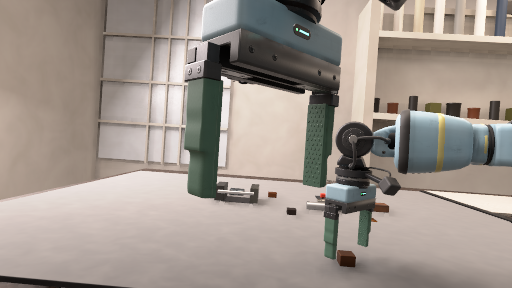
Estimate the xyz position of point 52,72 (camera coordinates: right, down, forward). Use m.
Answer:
(-1.962, -0.689, 2.870)

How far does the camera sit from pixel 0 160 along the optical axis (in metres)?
2.378

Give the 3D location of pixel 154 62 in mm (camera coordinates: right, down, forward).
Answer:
(-1229, -987, 3604)

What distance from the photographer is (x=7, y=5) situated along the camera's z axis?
2346mm

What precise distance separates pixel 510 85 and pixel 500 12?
0.627 metres

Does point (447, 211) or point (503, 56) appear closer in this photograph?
point (447, 211)

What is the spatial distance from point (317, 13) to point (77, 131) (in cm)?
369.1

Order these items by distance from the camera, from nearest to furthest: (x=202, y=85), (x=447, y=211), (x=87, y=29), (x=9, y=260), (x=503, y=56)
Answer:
(x=202, y=85) → (x=9, y=260) → (x=447, y=211) → (x=503, y=56) → (x=87, y=29)

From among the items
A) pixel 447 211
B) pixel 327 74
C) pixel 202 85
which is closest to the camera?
pixel 202 85

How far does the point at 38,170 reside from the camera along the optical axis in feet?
9.119

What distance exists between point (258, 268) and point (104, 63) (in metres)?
3.803

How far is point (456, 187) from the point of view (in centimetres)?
263.5

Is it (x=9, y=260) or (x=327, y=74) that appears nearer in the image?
(x=327, y=74)

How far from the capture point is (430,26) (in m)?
2.633

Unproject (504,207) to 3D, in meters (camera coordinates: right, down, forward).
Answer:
(1.109, 0.283, 1.329)

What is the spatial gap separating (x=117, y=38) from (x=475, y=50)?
3758 millimetres

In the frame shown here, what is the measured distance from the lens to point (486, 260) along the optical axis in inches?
26.06

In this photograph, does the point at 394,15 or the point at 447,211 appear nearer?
the point at 447,211

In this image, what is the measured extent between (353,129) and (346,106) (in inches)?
123.98

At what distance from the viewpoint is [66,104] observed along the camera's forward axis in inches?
121.89

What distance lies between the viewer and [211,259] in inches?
22.28

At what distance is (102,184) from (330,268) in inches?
41.84

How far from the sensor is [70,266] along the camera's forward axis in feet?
1.635
